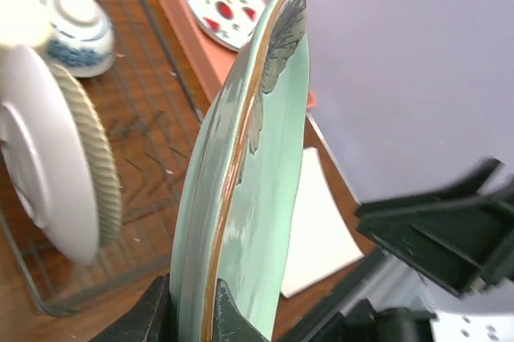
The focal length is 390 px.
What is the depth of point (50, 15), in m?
0.442
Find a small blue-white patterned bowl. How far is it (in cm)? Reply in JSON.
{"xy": [82, 44], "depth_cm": 45.9}
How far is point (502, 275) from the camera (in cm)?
25.9
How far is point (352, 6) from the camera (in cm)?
70.5
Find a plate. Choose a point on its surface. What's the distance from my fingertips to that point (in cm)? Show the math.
Where the fingertips would meet: at (191, 285), depth ≈ 14.8 cm
Plate: at (42, 150), depth ≈ 28.1 cm
Forward = object depth − fingertip depth = 28.1 − 14.8 = 13.3 cm
Right of the fingertips ≈ -11.6 cm
Down from the fingertips ≈ -7.6 cm
Straight-line distance = √(forward² + right² + down²) = √(13.3² + (-11.6)² + (-7.6)²) = 19.2 cm
